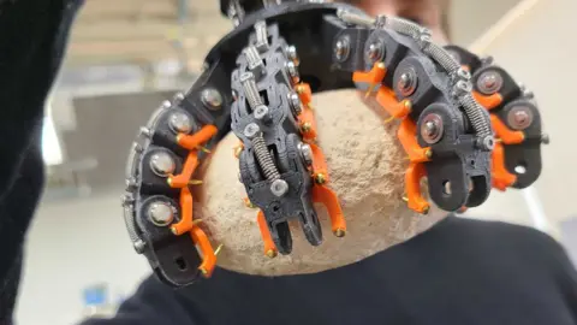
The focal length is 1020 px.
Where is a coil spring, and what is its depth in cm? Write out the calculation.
Location: (131, 222)
Edge pixels: (125, 196), (137, 249)
Apparent size = √((137 − 125)² + (249 − 196)²) = 54 px
Actual size ≈ 2.5 cm
Distance = focal length × actual size ÷ apparent size = 1020 × 2.5 ÷ 54 = 47.2 cm
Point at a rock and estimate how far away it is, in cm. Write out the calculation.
Location: (351, 179)
Edge pixels: (212, 240), (406, 160)
Apparent size = √((406 − 212)² + (240 − 160)²) = 210 px
Actual size ≈ 9.8 cm
Distance = focal length × actual size ÷ apparent size = 1020 × 9.8 ÷ 210 = 47.6 cm
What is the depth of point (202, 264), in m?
0.475
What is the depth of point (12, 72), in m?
0.443
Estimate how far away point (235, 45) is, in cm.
49.9
